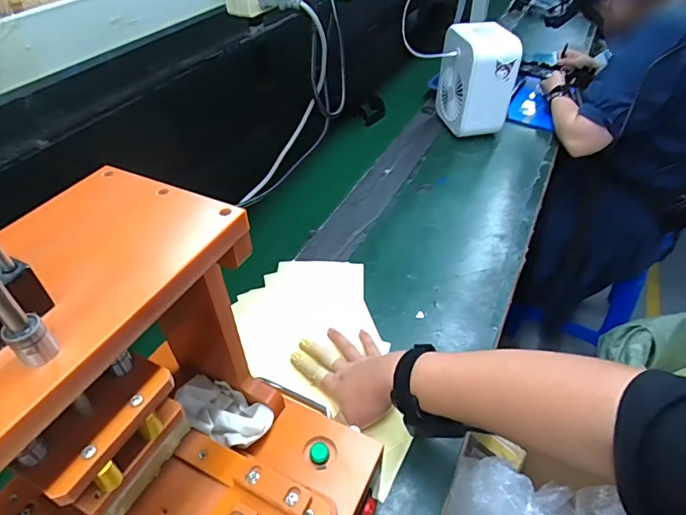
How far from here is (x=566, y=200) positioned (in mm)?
1075

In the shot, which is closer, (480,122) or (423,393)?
(423,393)

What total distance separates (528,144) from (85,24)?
0.97m

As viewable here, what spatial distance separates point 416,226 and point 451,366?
42.6 centimetres

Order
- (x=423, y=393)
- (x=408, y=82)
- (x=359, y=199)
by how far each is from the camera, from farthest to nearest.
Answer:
(x=408, y=82) > (x=359, y=199) > (x=423, y=393)

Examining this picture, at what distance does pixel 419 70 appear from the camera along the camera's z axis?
122.9 centimetres

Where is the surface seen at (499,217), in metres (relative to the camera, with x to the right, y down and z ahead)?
(0.293, -0.075, 0.849)

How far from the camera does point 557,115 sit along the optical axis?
1.07m

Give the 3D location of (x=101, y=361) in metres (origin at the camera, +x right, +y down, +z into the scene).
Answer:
(-0.112, 0.048, 0.210)

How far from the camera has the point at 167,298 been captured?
23.7cm

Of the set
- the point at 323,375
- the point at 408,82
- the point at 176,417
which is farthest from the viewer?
the point at 408,82

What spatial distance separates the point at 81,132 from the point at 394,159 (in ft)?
2.86

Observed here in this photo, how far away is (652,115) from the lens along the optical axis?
92.8 cm

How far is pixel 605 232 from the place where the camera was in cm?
113.1

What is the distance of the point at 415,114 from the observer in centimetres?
121.5

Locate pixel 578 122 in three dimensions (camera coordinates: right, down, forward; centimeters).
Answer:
(51.4, -29.5, 99.2)

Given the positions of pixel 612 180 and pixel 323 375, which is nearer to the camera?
pixel 323 375

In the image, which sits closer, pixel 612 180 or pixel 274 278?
pixel 274 278

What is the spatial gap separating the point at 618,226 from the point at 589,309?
62.3cm

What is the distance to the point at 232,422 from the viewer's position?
0.40 m

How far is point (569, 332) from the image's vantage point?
1446mm

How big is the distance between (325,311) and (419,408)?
0.25 metres

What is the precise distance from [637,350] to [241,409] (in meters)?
0.90
